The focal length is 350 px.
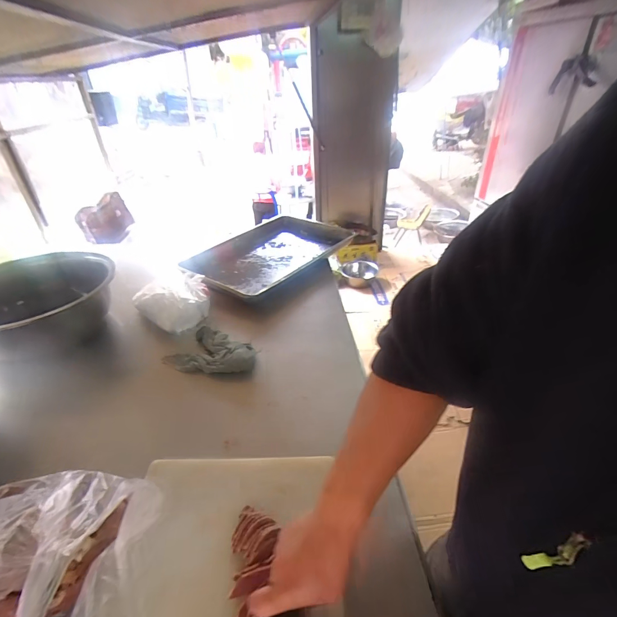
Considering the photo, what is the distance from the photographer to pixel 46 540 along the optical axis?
1.250 feet

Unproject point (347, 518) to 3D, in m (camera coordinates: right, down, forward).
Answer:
(0.042, 0.224, 0.374)

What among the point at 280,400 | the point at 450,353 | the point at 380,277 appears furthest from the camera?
the point at 380,277

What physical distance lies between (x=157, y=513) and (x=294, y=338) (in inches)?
22.36

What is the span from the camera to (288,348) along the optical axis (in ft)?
2.86

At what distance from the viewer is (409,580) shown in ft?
1.53

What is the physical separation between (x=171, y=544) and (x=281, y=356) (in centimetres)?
43.0

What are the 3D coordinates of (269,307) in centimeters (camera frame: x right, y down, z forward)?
(-11.7, -0.3, 105.8)

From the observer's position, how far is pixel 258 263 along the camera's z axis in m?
1.30

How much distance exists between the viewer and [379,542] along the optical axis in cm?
50.0

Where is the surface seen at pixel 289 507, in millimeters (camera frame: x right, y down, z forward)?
(-30, 303, 536)

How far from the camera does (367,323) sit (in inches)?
88.70

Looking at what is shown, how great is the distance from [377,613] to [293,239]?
4.005 ft

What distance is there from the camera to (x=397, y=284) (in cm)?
273.2

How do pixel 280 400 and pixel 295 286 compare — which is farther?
pixel 295 286

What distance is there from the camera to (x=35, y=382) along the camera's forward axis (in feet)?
2.87

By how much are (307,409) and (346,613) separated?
0.35 metres

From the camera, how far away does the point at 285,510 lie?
53.3cm

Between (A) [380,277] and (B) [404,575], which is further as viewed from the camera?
(A) [380,277]

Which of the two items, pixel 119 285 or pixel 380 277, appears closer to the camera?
pixel 119 285

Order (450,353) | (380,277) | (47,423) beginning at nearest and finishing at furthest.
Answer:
1. (450,353)
2. (47,423)
3. (380,277)

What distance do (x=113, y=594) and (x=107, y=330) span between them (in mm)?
758

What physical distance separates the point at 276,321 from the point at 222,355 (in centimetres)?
22.9
